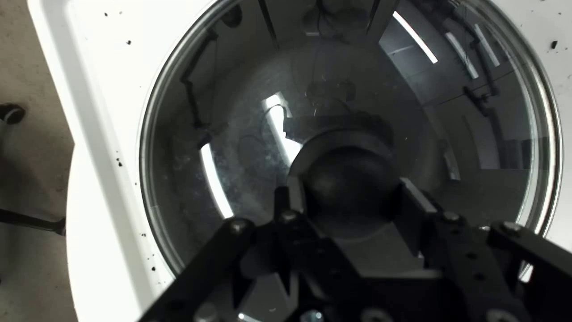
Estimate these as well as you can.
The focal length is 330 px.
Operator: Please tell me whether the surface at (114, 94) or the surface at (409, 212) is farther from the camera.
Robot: The surface at (114, 94).
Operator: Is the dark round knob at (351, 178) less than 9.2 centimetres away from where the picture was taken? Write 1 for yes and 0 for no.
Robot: 0
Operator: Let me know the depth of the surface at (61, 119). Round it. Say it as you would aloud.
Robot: One hundred eight centimetres.
